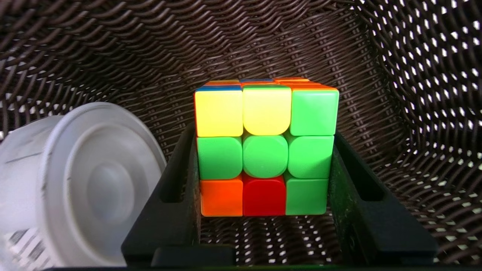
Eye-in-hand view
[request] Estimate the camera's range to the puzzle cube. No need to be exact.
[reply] 106 mm
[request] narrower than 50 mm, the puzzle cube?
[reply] Yes
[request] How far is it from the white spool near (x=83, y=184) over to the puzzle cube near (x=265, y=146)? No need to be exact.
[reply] 88 mm
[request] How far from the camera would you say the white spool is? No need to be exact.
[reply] 115 mm
